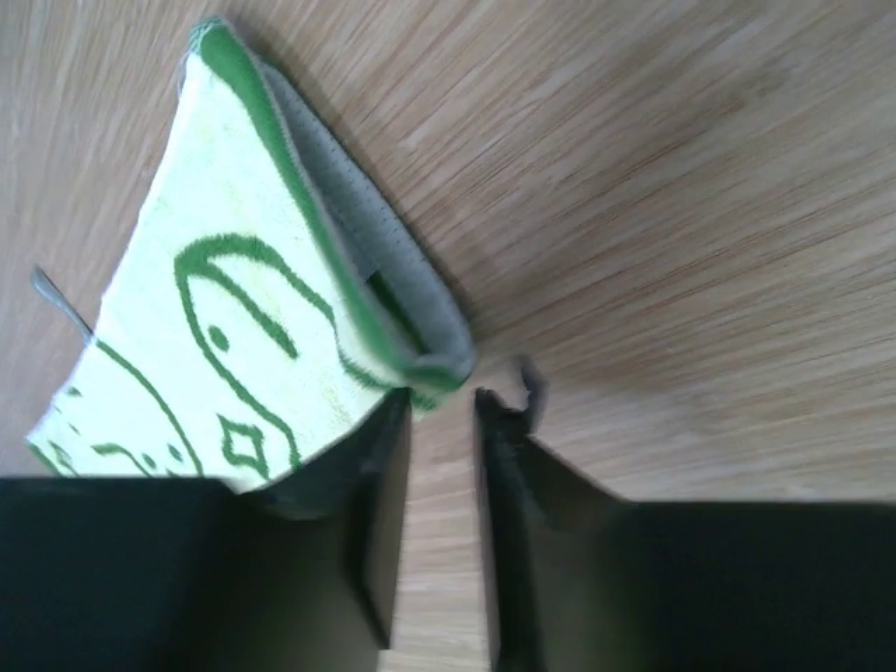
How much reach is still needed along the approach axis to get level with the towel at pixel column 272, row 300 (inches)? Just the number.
1.9
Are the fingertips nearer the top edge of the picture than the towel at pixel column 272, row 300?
no
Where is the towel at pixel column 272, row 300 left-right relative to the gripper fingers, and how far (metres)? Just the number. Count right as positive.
-0.059
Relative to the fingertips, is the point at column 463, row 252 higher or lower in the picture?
higher
